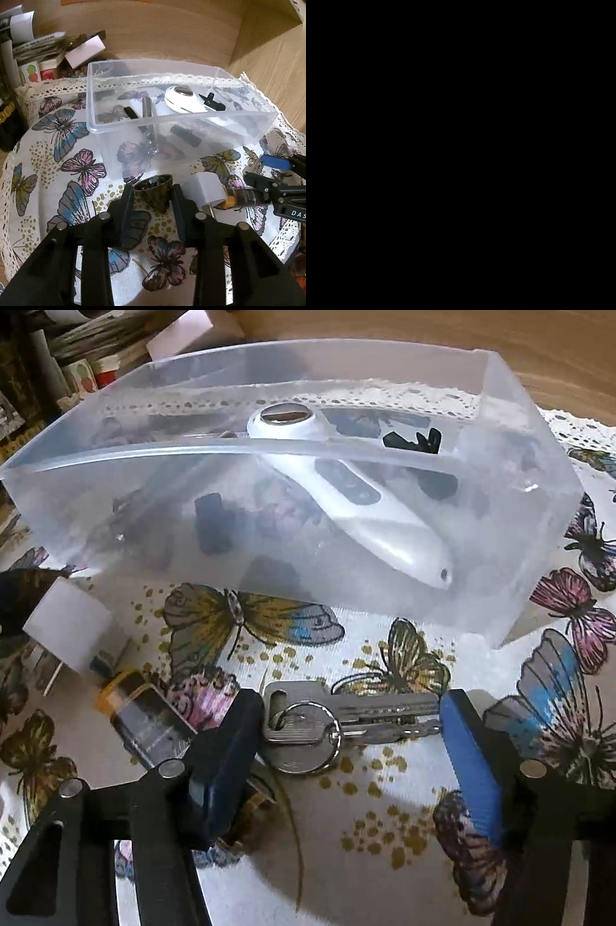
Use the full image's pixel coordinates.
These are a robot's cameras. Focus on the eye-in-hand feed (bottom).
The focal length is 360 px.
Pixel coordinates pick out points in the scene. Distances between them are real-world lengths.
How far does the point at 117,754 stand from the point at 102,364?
0.336 m

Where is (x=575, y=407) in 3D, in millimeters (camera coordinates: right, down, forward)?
(271, -221, 251)

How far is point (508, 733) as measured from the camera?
0.106 meters

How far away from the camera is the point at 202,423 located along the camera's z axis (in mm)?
273

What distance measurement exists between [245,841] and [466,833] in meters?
0.068

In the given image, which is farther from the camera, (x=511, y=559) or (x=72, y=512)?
(x=72, y=512)

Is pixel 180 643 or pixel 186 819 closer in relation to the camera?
pixel 186 819

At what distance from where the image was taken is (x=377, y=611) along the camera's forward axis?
0.140 m

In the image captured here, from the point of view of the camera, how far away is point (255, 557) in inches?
5.20

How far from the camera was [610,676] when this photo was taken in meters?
0.108

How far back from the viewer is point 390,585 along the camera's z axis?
0.124m

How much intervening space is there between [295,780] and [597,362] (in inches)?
16.75

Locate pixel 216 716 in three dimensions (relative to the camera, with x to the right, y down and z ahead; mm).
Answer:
(-33, 35, 124)

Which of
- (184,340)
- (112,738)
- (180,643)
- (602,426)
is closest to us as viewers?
(112,738)

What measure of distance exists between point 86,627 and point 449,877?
0.502 ft

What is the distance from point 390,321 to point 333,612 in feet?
1.005

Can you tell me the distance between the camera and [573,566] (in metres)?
0.144

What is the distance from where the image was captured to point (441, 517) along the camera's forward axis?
9.1cm

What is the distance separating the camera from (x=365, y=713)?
118 millimetres

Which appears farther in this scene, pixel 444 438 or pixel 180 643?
pixel 444 438

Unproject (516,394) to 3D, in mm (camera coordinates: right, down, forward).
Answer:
(82, -91, 108)

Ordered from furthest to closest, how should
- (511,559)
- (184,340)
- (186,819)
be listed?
(184,340) > (511,559) > (186,819)

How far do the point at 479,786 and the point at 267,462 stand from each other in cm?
9.9
